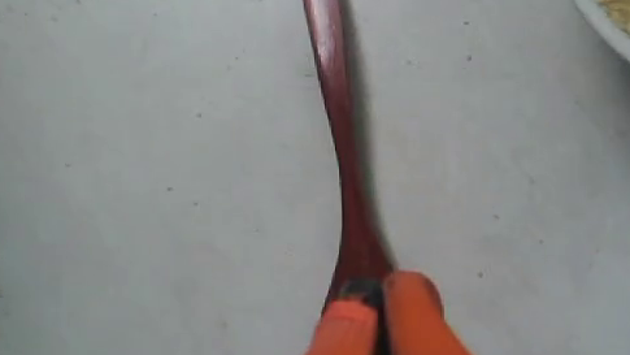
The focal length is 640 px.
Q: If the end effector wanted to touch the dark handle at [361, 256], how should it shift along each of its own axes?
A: left by 0.6 centimeters, down by 4.3 centimeters, forward by 10.6 centimeters
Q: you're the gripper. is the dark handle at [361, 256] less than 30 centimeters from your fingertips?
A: yes
